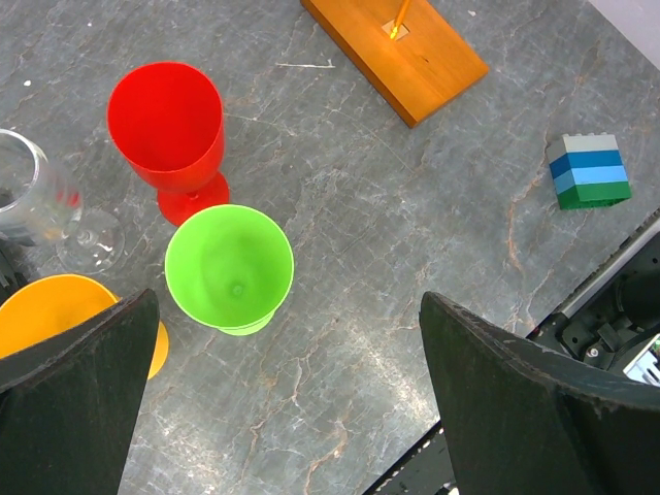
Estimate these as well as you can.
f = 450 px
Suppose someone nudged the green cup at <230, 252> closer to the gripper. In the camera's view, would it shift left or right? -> right
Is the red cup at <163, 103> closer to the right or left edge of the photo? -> left
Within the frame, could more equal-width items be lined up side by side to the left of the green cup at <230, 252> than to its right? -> no
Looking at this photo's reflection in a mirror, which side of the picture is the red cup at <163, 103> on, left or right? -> right
